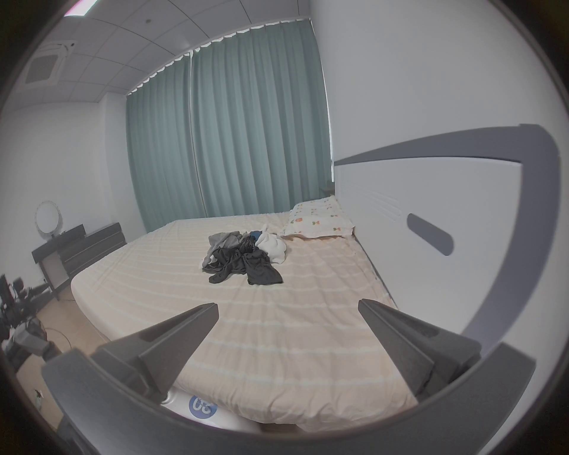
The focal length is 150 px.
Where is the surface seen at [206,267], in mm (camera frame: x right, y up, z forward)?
(-368, -189, 675)

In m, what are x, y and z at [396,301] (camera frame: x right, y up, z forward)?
(0.323, -0.211, 0.354)

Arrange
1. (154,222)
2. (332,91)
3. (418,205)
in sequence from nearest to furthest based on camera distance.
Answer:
(418,205)
(332,91)
(154,222)

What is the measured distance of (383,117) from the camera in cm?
36.8

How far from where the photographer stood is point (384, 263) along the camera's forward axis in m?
0.45

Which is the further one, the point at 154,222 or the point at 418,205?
the point at 154,222

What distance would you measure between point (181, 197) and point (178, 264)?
5.625 feet

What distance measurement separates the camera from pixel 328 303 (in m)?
0.45

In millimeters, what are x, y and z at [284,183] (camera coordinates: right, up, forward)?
(3, 521, 1789)

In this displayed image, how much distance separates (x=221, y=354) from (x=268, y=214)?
131.1cm

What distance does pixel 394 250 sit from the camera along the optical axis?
0.38m

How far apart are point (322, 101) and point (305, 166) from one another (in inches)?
30.99

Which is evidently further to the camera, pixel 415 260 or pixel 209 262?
pixel 209 262

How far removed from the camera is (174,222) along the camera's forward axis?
5.737ft

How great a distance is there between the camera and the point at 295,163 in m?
1.70

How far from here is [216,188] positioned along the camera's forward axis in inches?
75.67

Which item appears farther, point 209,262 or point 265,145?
point 265,145

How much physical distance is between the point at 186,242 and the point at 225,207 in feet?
3.35

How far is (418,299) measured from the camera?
0.836 feet

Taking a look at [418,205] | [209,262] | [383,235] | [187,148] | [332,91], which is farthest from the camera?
[187,148]

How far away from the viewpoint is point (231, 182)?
1.86 metres

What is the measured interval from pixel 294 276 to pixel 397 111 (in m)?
0.64

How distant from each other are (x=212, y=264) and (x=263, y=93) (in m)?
1.88
